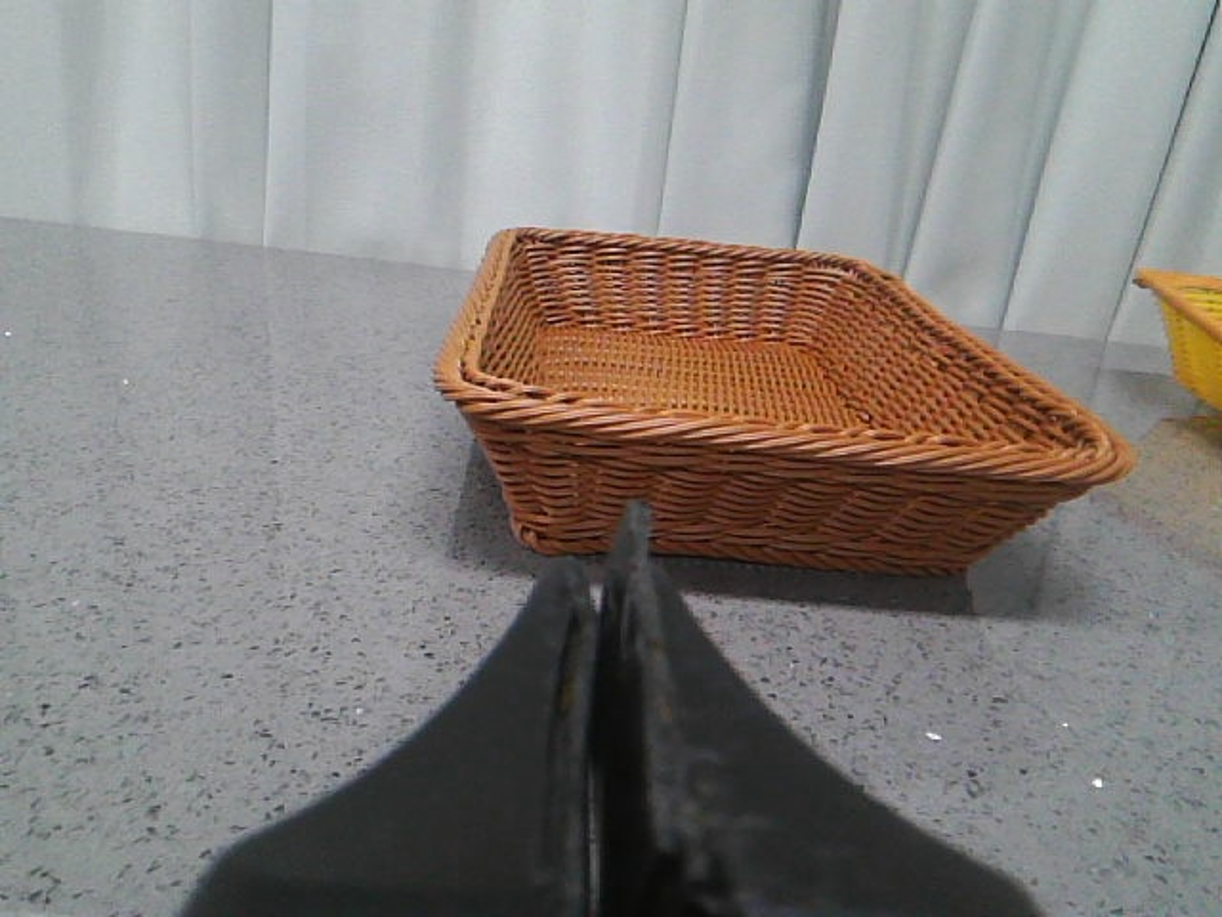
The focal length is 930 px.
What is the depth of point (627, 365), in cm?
53.6
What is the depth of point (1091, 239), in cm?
78.1
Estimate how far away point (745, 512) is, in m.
0.32
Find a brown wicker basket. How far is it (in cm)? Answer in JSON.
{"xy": [764, 478], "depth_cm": 30.7}
